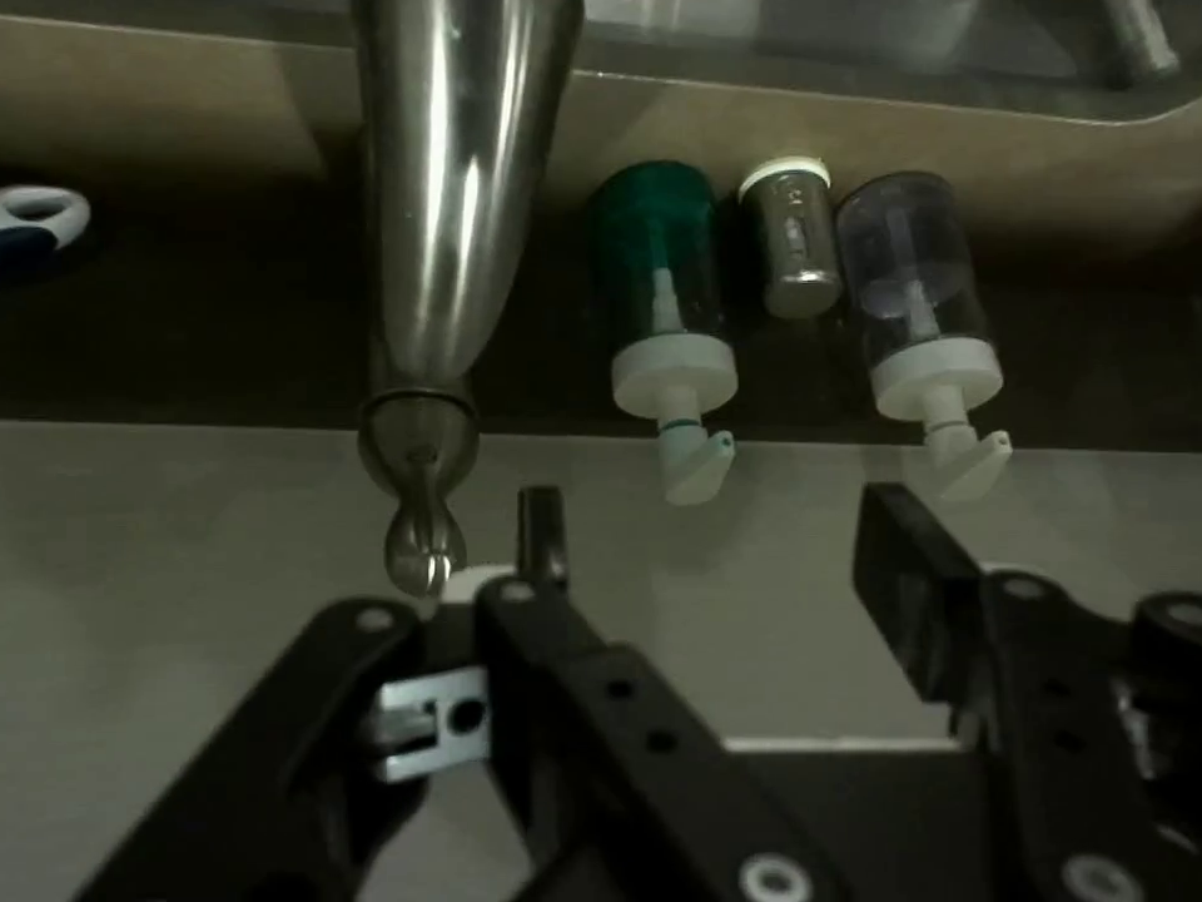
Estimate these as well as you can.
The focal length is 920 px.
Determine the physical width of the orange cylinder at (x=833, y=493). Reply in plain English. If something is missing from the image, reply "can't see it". can't see it
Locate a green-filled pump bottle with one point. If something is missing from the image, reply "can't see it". (x=652, y=218)
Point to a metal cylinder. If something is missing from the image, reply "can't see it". (x=796, y=244)
